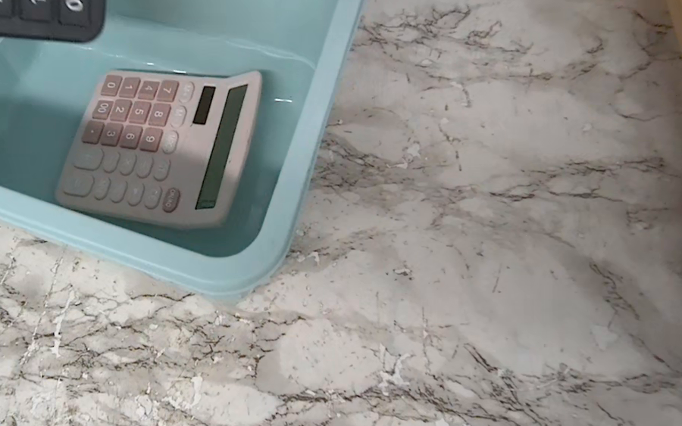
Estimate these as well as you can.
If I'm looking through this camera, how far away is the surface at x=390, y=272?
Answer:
14.7 inches
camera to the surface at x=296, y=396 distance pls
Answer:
13.0 inches
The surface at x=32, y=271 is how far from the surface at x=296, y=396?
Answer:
8.1 inches
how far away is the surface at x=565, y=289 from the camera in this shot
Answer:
15.3 inches
